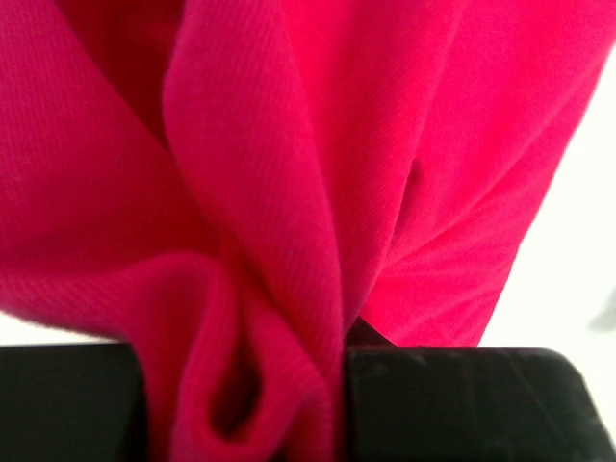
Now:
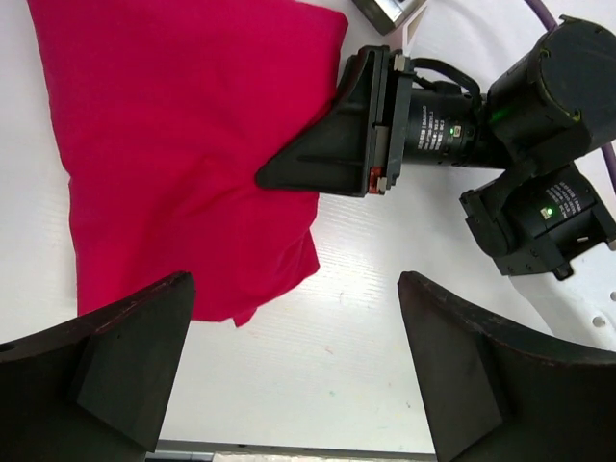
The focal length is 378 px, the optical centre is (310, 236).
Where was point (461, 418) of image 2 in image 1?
on the gripper
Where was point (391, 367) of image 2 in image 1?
out of view
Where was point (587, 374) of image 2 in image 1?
on the gripper
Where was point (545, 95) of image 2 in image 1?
moved
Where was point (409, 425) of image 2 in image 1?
out of view
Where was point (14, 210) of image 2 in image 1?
out of view
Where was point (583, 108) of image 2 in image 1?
moved
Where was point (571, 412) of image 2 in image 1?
on the gripper
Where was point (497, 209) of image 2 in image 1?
moved
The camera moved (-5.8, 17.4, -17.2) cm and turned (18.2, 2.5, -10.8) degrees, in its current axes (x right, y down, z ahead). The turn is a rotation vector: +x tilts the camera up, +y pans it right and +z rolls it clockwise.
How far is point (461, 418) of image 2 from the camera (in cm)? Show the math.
Same point in image 1: it moves with the camera, so can't triangulate
Estimated depth ≈ 9.2 cm
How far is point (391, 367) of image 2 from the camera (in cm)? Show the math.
Same point in image 1: out of view, so can't triangulate
Estimated depth ≈ 42.2 cm
